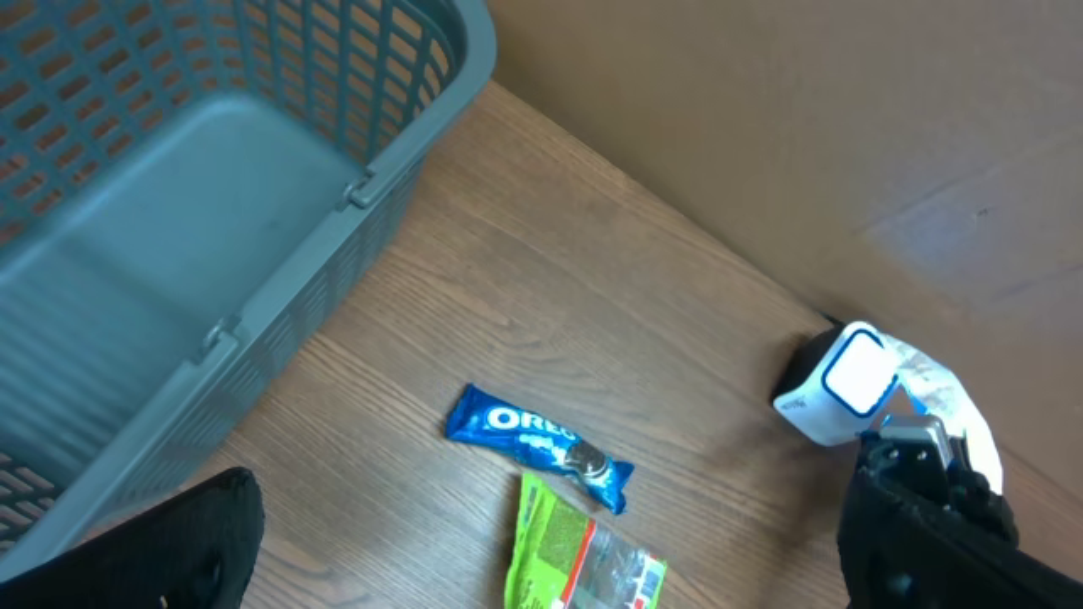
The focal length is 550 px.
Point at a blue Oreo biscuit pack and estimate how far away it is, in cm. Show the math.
Pixel: (491, 423)
Opposite edges: (454, 408), (624, 485)
Size in pixels = √((624 − 454)² + (485 − 408)²) = 187 px
Physical size ≈ 17.9 cm
Distance = focal length × physical size ÷ size in pixels = 550 × 17.9 ÷ 187 = 52.6 cm
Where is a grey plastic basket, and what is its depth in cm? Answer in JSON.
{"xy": [224, 126], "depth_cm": 54.8}
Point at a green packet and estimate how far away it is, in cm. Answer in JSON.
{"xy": [581, 569], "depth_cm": 49.5}
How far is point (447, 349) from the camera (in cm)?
55.9
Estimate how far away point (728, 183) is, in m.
0.640
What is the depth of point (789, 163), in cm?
57.4
